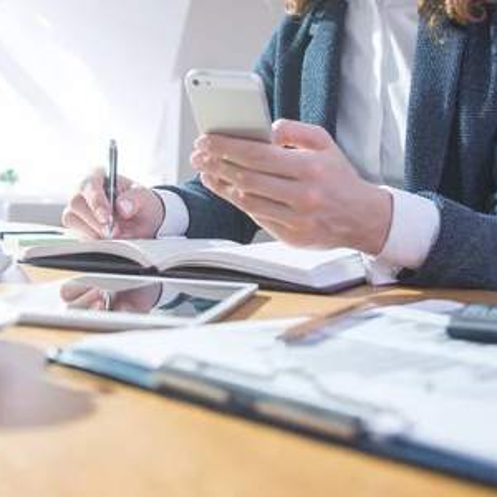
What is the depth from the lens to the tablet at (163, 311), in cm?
63.9
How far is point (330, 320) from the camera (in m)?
0.510
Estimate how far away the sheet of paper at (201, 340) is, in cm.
46.1
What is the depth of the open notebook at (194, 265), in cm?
89.0
